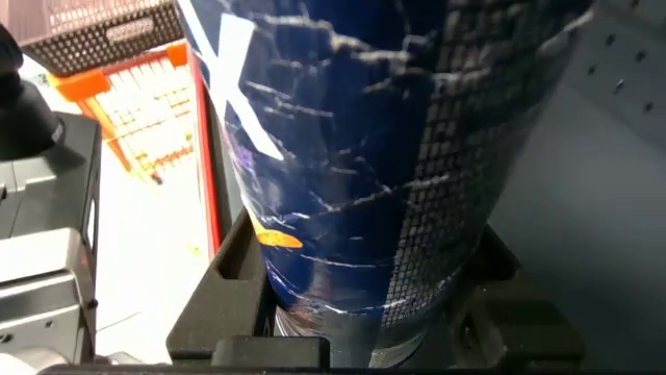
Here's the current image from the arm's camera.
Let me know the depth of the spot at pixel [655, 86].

21.8 centimeters.

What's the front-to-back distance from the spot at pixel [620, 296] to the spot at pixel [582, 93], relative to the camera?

8.7 centimeters.

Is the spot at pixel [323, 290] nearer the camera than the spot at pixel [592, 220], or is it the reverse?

The spot at pixel [323, 290].

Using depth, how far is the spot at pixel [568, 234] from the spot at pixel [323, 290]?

20.1 centimeters.

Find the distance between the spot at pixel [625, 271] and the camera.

18.5 centimeters.

